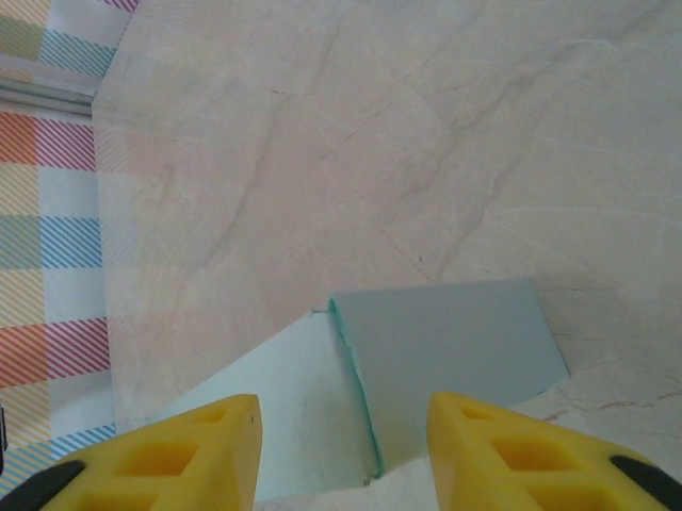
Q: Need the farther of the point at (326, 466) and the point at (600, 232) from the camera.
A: I'd go with the point at (600, 232).
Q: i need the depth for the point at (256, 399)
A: Depth: 8.9 centimetres.
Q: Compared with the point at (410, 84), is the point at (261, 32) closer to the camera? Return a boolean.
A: false
